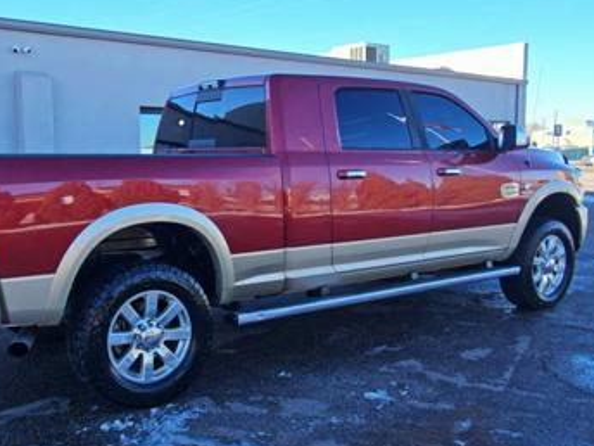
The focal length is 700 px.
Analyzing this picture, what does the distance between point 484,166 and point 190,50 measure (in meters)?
6.90

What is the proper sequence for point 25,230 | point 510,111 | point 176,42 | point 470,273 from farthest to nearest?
point 510,111
point 176,42
point 470,273
point 25,230

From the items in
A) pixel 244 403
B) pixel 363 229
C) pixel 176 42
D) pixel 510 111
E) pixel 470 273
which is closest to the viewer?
pixel 244 403

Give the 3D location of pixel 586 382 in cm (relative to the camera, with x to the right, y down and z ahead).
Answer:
(188, 105, 473)

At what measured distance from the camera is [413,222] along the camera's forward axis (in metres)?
5.46

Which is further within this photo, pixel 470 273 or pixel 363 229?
pixel 470 273

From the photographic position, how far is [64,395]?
169 inches

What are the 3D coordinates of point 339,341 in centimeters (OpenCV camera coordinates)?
(33, 94, 555)

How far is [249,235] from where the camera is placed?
4.48 metres

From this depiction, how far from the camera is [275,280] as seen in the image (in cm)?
468

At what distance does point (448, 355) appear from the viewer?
5.27 meters

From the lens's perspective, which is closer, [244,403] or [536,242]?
[244,403]

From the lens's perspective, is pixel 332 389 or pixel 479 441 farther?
pixel 332 389

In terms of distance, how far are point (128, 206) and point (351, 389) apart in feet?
6.03

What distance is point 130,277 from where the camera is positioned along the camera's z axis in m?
3.95

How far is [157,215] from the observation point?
158 inches

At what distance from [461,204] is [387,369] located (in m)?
1.64

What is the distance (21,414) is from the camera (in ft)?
13.0

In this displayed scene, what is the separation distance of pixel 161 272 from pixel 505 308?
3.91m

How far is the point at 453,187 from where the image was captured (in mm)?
5740

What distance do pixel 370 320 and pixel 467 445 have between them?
2517 millimetres

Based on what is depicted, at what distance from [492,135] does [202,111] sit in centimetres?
253

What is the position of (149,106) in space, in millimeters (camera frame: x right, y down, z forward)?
(-2390, -1884, 11138)
